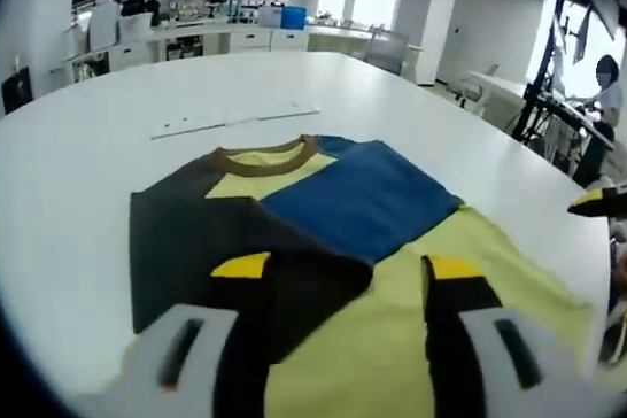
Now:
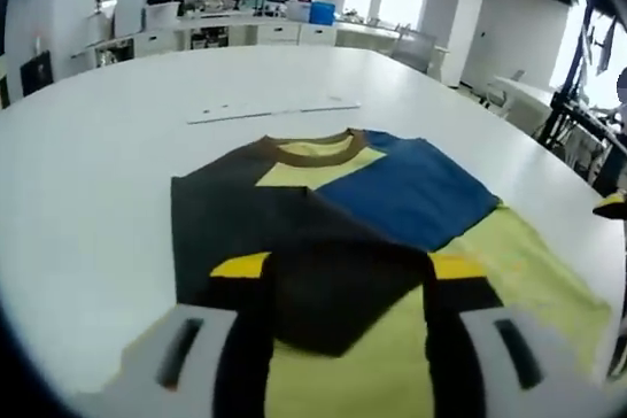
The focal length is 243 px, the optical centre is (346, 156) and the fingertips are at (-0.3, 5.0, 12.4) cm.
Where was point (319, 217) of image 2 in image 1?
[263, 227]
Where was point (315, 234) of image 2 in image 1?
[256, 245]
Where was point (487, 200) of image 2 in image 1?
[448, 201]
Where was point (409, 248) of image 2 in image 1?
[352, 257]
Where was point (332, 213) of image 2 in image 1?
[275, 222]
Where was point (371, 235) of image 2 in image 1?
[312, 244]
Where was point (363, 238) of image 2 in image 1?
[304, 247]
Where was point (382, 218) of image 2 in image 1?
[327, 226]
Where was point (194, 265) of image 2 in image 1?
[148, 279]
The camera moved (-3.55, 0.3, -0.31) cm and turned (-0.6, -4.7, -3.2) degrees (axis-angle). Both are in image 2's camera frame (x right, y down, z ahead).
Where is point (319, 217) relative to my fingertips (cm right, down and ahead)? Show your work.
In image 1: (263, 227)
Lens distortion: too large to triangulate
Depth ≈ 19.9 cm
Right of the camera ≈ -2.2 cm
Down from the camera ≈ 5.2 cm
Offset = (right, down, depth) - fingertips = (-2.2, 5.2, 19.9) - (-0.3, 5.0, 12.4) = (-1.9, 0.2, 7.5) cm
Between the fingers? no
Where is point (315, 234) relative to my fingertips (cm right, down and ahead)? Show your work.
In image 1: (256, 245)
Lens distortion: too large to triangulate
Depth ≈ 17.9 cm
Right of the camera ≈ -2.4 cm
Down from the camera ≈ 6.1 cm
Offset = (right, down, depth) - fingertips = (-2.4, 6.1, 17.9) - (-0.3, 5.0, 12.4) = (-2.1, 1.1, 5.5) cm
Between the fingers? no
